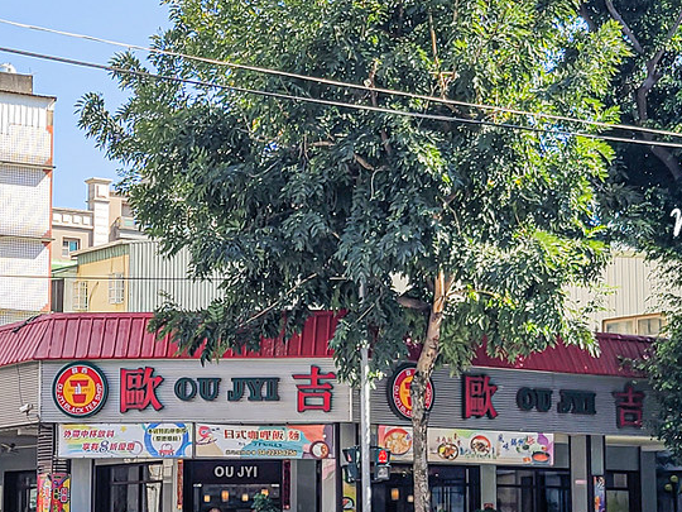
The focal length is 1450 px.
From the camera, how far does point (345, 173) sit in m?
25.7

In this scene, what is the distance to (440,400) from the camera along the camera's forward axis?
31948 mm

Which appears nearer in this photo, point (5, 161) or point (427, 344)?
point (427, 344)

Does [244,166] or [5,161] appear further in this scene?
[5,161]

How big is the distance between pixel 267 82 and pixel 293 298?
471 cm

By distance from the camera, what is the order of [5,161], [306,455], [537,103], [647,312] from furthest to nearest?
1. [5,161]
2. [647,312]
3. [306,455]
4. [537,103]

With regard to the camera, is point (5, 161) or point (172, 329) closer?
point (172, 329)

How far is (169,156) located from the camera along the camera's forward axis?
27.1m

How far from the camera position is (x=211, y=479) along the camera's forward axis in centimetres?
3174

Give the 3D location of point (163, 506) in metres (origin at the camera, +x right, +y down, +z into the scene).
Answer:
(-3.93, 5.55, 31.78)

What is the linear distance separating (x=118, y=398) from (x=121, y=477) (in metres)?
2.75

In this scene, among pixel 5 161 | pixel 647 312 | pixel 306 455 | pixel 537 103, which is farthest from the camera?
pixel 5 161

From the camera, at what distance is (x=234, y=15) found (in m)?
26.1

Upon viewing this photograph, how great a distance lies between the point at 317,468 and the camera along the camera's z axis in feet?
104

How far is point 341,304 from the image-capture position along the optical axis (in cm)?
2746

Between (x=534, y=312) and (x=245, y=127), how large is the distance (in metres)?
6.18

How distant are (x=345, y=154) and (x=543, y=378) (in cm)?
1068

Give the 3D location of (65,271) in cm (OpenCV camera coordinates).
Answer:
(-1256, 69, 6524)

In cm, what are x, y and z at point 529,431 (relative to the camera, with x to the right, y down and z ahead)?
(430, 401, 3322)

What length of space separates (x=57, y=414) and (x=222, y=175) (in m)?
8.04

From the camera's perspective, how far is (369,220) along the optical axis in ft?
83.1

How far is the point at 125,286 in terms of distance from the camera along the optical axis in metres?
58.8

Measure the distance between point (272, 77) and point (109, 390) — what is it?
919 centimetres
